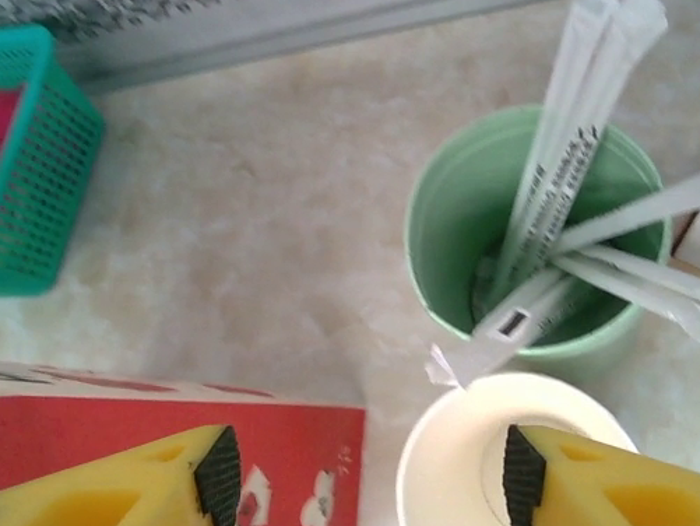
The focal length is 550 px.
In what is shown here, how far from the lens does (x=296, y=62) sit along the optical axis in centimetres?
49.8

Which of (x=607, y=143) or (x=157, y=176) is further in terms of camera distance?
(x=157, y=176)

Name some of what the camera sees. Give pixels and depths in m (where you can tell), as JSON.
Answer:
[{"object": "cream cup", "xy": [453, 507]}, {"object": "mint utensil cup", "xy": [460, 218], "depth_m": 0.297}]

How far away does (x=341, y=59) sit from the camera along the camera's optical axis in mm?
479

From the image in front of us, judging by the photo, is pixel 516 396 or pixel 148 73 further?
pixel 148 73

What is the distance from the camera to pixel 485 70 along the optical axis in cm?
41.9

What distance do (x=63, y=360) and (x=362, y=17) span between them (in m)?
0.412

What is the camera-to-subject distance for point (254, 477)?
0.844 ft

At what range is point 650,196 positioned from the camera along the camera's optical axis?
0.633ft

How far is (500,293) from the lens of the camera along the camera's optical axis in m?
0.314

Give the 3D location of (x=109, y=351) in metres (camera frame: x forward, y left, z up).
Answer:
(0.489, 0.210, -0.077)

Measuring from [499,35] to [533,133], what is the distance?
21.9cm

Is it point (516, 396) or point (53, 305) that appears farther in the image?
point (53, 305)

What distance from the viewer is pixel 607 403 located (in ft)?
1.064

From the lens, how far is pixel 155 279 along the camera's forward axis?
492mm

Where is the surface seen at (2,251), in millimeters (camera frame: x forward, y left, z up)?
(473, 295, 10)

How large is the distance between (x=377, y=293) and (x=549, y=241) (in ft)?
0.540
